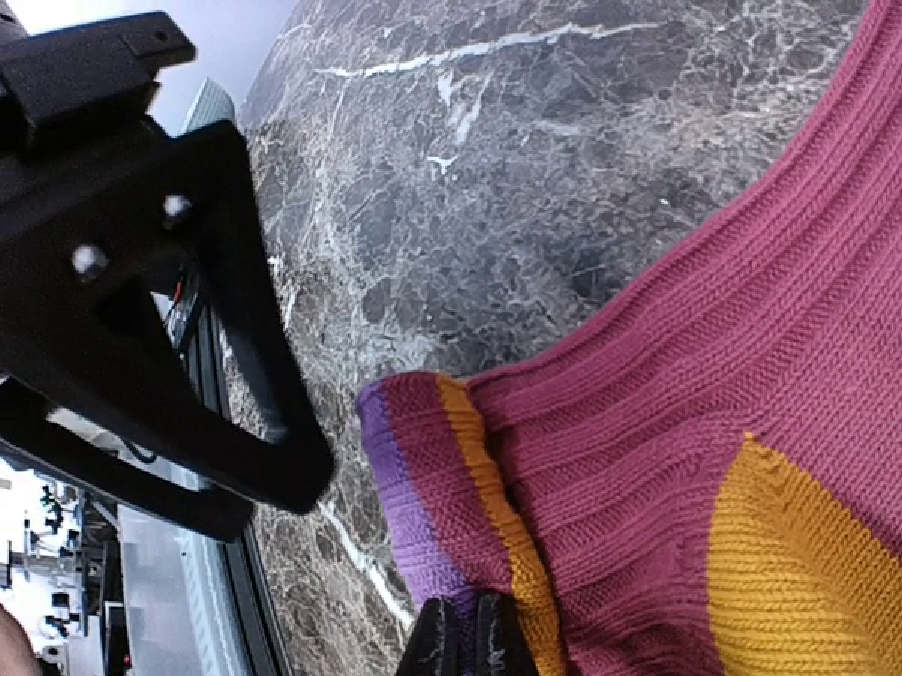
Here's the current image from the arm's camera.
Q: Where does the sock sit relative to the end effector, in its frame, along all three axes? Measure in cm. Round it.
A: You'd move 4 cm to the right, 4 cm up and 1 cm back.
